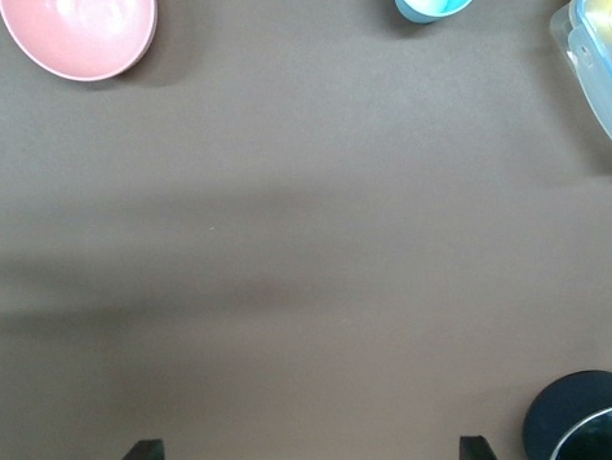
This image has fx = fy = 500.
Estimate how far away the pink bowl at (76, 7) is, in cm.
42.9
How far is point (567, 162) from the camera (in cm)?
52.5
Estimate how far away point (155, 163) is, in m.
0.517
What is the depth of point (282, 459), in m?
0.615
